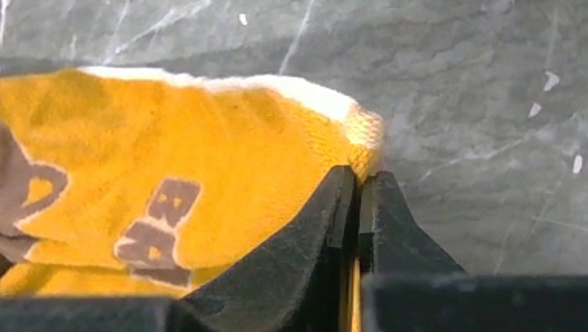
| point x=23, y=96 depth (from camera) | 38.0cm. |
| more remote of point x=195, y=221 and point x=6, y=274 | Point x=6, y=274. |
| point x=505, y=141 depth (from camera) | 30.7cm. |
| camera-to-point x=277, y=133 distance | 32.3cm. |
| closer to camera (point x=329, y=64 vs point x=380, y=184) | Point x=380, y=184. |
